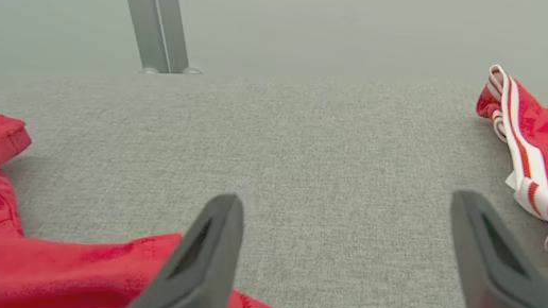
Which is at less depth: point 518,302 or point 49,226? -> Point 518,302
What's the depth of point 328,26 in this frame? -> Around 782mm
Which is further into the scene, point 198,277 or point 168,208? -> Point 168,208
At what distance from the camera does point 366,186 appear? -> Around 310mm
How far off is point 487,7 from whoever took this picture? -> Around 737mm
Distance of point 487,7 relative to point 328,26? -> Around 233mm
